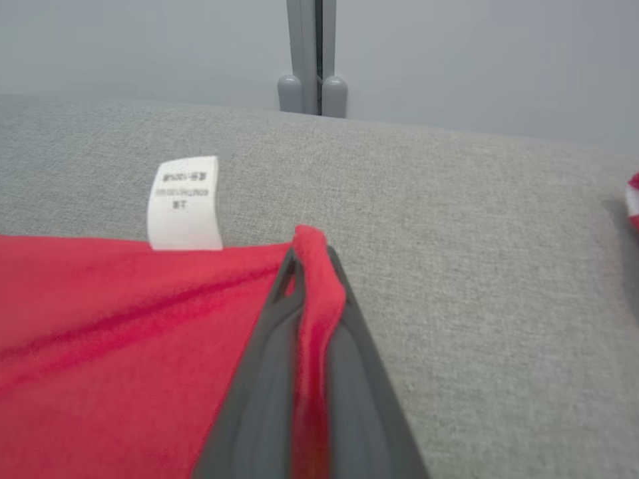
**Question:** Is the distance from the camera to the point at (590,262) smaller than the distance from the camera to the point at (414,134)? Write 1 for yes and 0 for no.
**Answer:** 1

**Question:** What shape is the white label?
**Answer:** It is roughly rectangular, with a slight curl to it.

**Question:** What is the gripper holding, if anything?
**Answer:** It is pinching a fold of bright red fabric between its jaws.

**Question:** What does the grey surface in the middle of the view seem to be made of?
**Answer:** It looks like it is covered in a woven grey fabric.

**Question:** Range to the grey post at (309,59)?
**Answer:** approx. 487 mm

